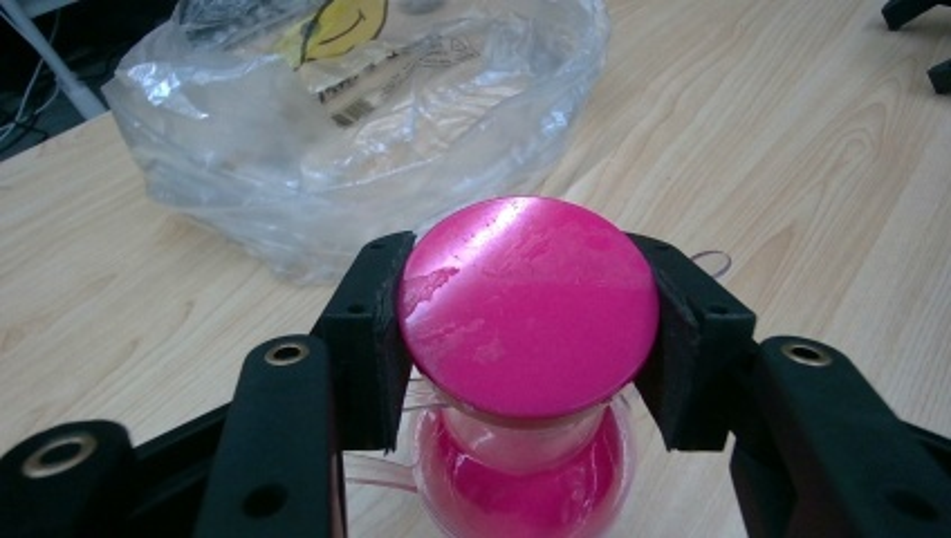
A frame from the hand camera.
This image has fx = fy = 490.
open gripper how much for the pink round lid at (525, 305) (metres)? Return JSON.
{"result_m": 0.046}
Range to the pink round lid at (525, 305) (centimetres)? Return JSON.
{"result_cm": 8.4}
